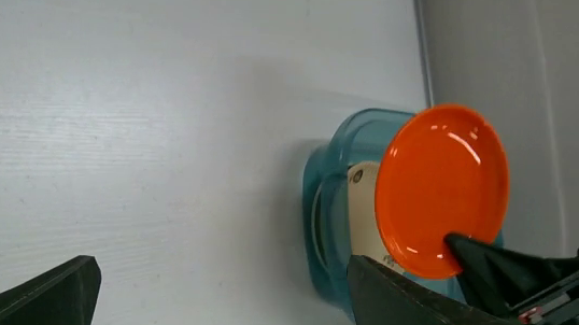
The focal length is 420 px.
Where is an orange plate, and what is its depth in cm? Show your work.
Location: (443, 177)
Endpoints: (442, 106), (442, 278)
Size in pixels = 278 - 106 = 172 px
Actual size ~ 15.0 cm
Distance from the camera = focal length * actual size / size in pixels = 420 * 15.0 / 172 = 36.6 cm
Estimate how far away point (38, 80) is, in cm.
32.9
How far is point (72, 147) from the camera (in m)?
0.341
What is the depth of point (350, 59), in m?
0.568
